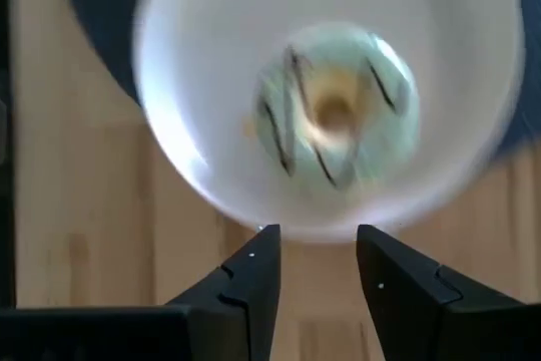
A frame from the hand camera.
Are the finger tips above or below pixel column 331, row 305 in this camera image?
Above.
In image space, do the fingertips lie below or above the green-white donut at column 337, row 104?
Below.
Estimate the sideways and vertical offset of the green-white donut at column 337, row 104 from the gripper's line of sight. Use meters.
Right: 0.010 m / up: 0.036 m.
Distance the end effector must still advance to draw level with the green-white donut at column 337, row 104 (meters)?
0.060 m.
